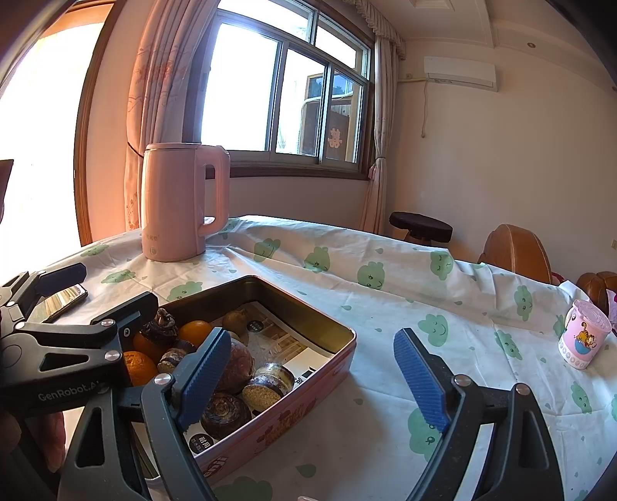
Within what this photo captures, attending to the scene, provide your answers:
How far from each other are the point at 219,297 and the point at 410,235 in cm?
198.1

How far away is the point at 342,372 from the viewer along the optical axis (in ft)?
0.610

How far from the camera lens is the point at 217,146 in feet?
1.125

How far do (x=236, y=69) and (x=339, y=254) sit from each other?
137.1cm

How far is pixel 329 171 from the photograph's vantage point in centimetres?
175.0

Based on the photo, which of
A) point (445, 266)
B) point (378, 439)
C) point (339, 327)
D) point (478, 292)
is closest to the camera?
point (378, 439)

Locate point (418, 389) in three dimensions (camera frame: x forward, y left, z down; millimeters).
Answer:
(78, -43, 49)

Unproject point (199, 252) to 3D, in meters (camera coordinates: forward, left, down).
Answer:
(0.421, 0.215, -0.025)

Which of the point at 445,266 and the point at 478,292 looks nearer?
the point at 478,292

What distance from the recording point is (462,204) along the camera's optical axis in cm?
193.9

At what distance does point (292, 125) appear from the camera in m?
1.486

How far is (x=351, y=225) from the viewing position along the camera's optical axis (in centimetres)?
223.7

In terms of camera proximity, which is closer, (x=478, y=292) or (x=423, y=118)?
(x=478, y=292)

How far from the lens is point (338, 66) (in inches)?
57.57

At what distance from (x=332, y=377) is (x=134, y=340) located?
0.589ft

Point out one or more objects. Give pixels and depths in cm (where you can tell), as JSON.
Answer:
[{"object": "pink kettle", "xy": [181, 200], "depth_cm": 35.8}, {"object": "apple", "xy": [235, 366], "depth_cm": 15.5}, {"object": "phone", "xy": [64, 299]}, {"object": "pink metal tin", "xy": [332, 368], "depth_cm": 16.5}, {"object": "pink cartoon cup", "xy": [582, 335]}]

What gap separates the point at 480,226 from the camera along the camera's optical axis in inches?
73.30

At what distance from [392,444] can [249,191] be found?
136.5cm
